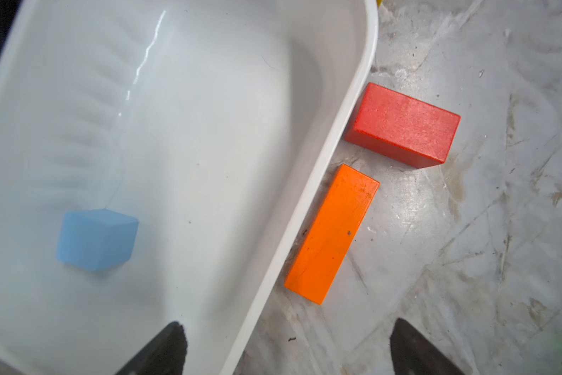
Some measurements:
Suppose the wrist-camera picture is spun 180 degrees. Of the blue block at (97, 239) or the red block at (404, 128), which ends up closer to the image's bottom?
Answer: the red block
To touch the blue block at (97, 239) and then the red block at (404, 128), should the gripper travel to the left or right?
Answer: right
Suppose something hits the red block at (404, 128) on the side next to the blue block at (97, 239). Does the red block at (404, 128) move left or right in the image?
Answer: right
For someone behind the camera facing the same way, is the white tub at (172, 95) on their left-hand side?
Answer: yes
